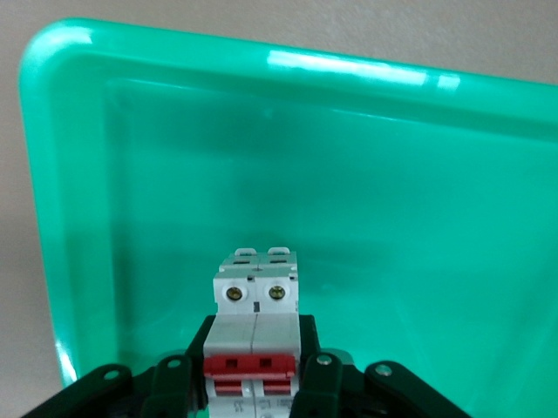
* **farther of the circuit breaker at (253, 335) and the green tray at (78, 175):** The green tray.
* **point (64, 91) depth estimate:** 6.4 inches.
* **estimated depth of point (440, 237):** 7.6 inches.
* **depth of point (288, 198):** 7.6 inches.
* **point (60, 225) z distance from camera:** 7.1 inches.
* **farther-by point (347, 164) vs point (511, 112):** 1.4 inches.
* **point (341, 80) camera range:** 5.9 inches.
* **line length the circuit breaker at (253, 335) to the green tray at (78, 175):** 5.2 inches.
